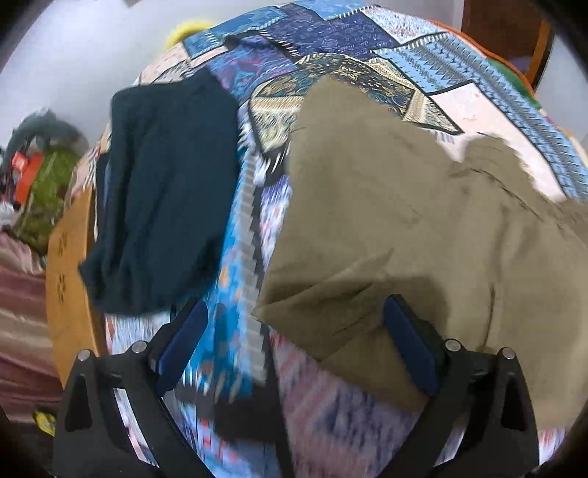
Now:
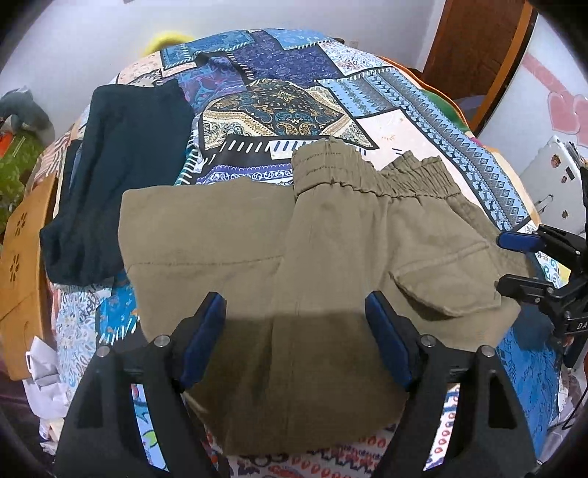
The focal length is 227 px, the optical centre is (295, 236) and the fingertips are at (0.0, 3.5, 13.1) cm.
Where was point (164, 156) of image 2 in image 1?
[211, 163]
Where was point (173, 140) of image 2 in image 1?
[218, 141]
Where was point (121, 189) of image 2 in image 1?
[165, 205]
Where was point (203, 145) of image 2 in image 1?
[260, 144]
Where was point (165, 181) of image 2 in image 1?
[220, 194]
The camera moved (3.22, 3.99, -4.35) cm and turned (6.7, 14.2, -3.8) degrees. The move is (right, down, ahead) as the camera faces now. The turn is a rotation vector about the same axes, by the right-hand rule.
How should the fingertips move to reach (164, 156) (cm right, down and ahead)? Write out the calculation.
Same point in image 1: (211, 163)
Lens distortion: too large to triangulate
Depth ~ 23.8 cm
Right of the camera ~ -16.5 cm
Down from the camera ~ -10.1 cm
From the fingertips = (right, down, depth) - fingertips = (-16.5, -10.1, 23.8) - (0.0, 3.5, 13.1) = (-16.5, -13.6, 10.7) cm
If I closed now, would that point be between the fingertips? no
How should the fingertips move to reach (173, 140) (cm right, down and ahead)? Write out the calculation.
Same point in image 1: (218, 141)
Lens distortion: too large to triangulate
Depth ~ 25.0 cm
Right of the camera ~ -16.2 cm
Down from the camera ~ -12.9 cm
From the fingertips = (right, down, depth) - fingertips = (-16.2, -12.9, 25.0) - (0.0, 3.5, 13.1) = (-16.2, -16.4, 11.9) cm
If I closed now, would that point be between the fingertips? no
